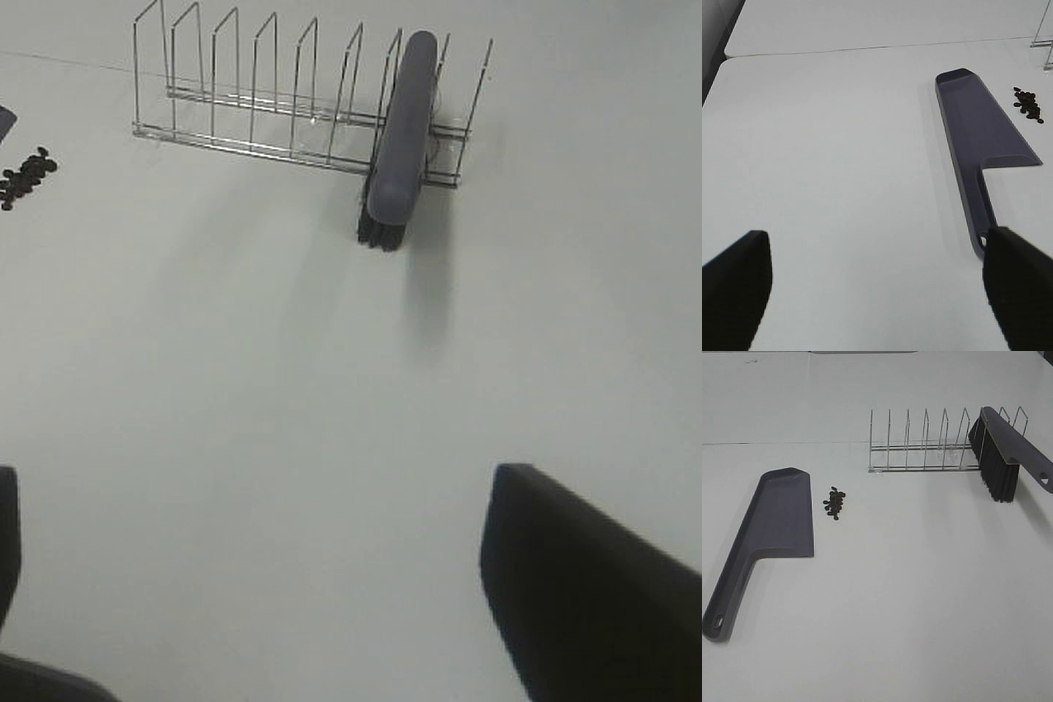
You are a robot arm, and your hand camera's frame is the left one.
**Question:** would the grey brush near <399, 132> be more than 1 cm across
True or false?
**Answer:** true

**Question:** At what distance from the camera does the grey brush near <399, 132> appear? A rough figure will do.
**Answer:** 47 cm

